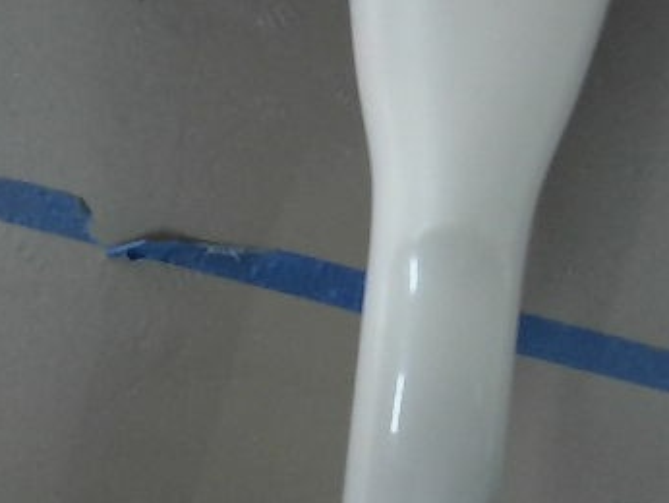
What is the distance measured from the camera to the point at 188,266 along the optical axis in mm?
196

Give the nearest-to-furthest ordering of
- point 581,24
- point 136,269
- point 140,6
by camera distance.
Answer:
point 581,24 < point 140,6 < point 136,269

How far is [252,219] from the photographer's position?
191mm

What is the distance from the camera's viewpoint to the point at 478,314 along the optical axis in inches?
5.48

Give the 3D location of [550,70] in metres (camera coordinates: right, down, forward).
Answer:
(0.032, -0.027, 0.133)

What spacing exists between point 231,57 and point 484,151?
0.221 ft

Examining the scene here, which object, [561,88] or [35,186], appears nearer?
[561,88]

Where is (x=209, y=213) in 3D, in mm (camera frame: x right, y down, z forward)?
(-26, -8, 192)

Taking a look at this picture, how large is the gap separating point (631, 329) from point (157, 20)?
0.120m

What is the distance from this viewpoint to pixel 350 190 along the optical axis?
18.8 centimetres

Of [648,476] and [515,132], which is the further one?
[648,476]

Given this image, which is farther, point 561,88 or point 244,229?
point 244,229

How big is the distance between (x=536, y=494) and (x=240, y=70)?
0.393 ft

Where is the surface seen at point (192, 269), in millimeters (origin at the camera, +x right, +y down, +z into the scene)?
(-31, 4, 196)

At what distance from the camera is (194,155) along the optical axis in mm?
187

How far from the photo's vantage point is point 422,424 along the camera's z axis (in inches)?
5.57

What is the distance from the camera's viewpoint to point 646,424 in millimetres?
205

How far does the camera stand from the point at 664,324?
195 millimetres

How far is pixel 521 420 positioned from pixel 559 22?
10.5cm

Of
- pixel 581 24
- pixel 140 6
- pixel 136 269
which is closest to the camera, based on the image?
pixel 581 24

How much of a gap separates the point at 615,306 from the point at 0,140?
135 mm

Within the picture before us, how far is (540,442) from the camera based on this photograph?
207mm

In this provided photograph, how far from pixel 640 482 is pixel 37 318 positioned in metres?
0.144
